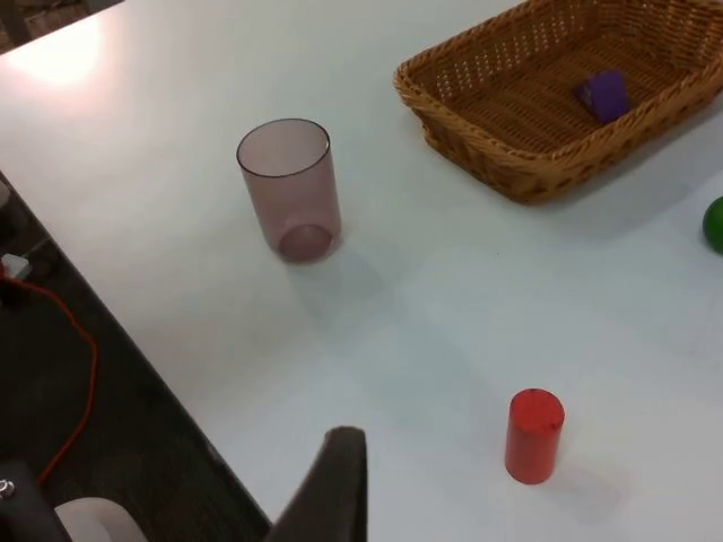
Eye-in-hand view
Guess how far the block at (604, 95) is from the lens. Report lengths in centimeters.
61 cm.
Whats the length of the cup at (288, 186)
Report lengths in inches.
4 in.
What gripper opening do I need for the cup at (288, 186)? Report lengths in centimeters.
6 cm.
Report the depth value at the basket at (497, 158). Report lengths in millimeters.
521 mm.
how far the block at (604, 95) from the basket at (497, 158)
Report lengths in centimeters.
16 cm.
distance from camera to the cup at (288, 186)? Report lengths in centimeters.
49 cm.
